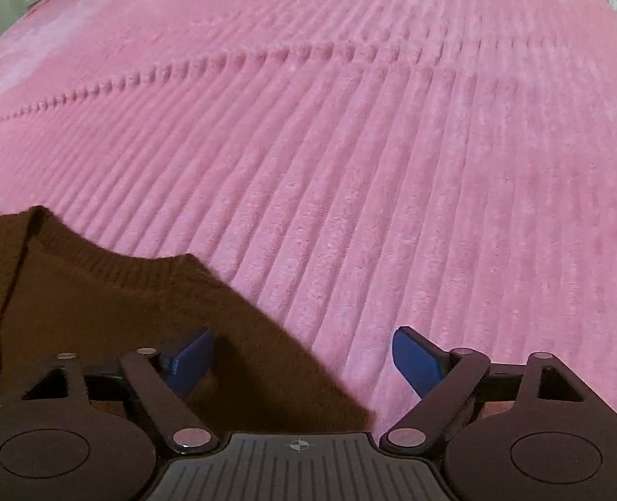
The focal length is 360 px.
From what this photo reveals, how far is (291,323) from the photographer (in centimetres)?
17.3

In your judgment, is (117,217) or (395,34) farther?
(395,34)

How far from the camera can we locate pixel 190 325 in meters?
0.16

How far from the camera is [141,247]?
20.5 cm

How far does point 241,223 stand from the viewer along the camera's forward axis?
0.20 meters

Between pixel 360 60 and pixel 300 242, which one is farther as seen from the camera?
pixel 360 60

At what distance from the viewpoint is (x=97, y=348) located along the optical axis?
0.15m

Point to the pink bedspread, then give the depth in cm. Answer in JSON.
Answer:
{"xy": [349, 126], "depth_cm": 23.0}

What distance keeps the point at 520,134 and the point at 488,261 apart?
0.354ft

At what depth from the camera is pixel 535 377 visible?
0.245 feet

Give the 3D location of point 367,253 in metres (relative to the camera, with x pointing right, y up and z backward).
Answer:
(0.030, -0.002, -0.186)

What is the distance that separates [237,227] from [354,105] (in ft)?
0.39

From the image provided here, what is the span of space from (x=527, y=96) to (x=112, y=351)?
323mm

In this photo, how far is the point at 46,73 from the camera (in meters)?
0.38

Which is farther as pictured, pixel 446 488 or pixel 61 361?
pixel 61 361

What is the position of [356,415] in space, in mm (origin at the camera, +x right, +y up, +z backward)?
(18, -63, -130)

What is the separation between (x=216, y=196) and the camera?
217mm

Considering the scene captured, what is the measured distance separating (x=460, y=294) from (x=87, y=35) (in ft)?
1.96
